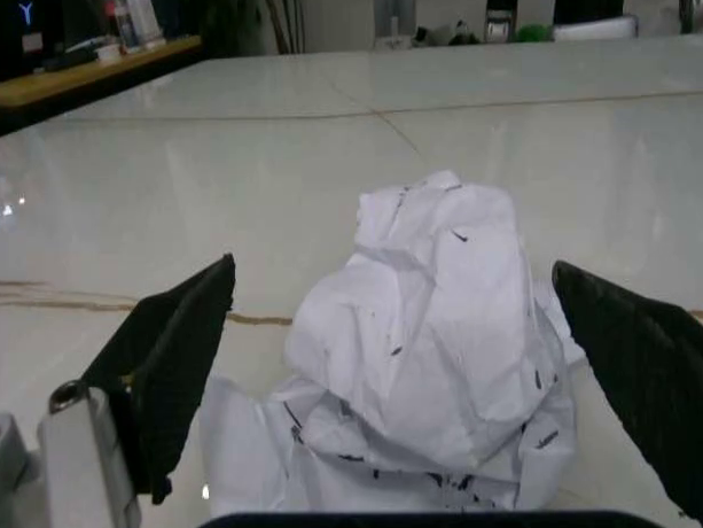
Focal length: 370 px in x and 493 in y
(1) Along the viewing direction, how far away is the spot at (274, 210)? In millimetres, please. Format: JSON
Solution: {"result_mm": 290}
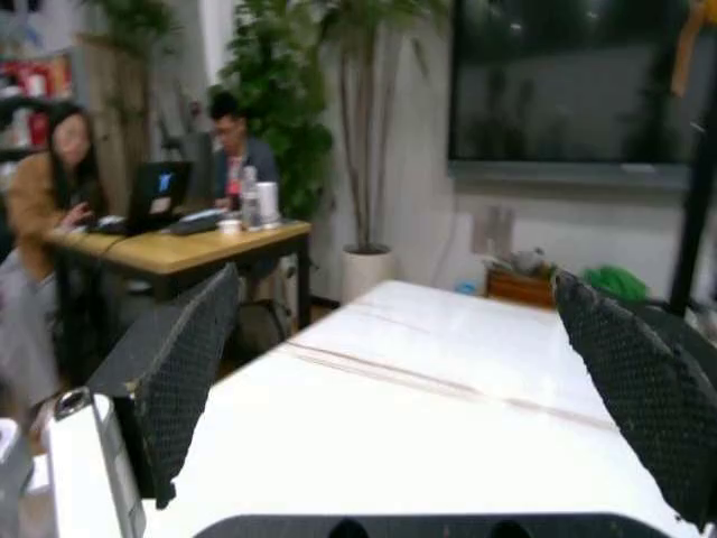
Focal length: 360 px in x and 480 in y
(2) Along the viewing direction, how far away is the spot at (415, 458)? In millimetres, please. Format: JSON
Solution: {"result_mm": 389}
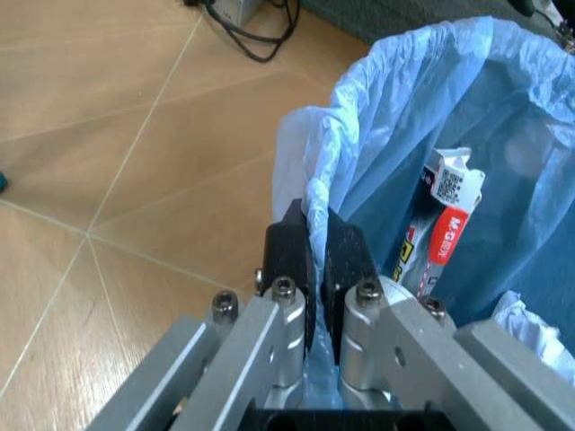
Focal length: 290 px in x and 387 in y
(3) Along the viewing direction, how far away is the spot at (340, 47)? In millimetres, please. Format: JSON
Solution: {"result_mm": 702}
